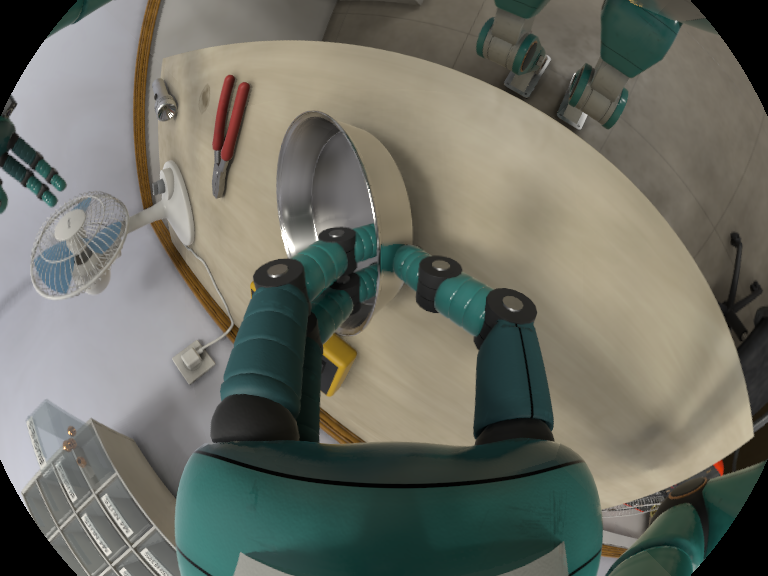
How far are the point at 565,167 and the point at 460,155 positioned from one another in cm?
6.5

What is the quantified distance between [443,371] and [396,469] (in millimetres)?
222

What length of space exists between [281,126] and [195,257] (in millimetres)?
491

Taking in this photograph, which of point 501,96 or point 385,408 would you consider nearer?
point 501,96

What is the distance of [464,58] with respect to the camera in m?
0.615

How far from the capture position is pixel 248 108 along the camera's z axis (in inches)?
7.87

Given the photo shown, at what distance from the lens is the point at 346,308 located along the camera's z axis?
108 millimetres

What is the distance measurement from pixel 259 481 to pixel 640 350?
232 mm

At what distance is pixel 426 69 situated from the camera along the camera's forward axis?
0.115 meters

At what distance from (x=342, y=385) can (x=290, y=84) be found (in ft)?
1.278

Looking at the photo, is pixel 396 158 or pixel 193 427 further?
pixel 193 427

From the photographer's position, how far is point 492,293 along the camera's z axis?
0.284ft

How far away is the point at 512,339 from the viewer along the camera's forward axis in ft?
0.220

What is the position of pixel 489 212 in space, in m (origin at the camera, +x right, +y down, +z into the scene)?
(0.066, -0.048, 0.146)

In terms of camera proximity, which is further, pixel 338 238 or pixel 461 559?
pixel 338 238

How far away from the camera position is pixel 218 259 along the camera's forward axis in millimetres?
412

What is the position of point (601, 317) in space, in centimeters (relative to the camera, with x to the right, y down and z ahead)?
(15.1, 2.1, 13.0)

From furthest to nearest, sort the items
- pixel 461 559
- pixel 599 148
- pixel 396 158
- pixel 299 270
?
pixel 599 148 > pixel 396 158 > pixel 299 270 > pixel 461 559

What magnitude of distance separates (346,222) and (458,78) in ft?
0.409

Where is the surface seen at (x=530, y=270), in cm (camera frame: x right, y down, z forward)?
(9.7, -1.2, 14.8)

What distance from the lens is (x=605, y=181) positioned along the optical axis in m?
0.095

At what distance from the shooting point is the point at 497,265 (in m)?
0.159

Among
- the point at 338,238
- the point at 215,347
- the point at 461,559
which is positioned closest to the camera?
the point at 461,559
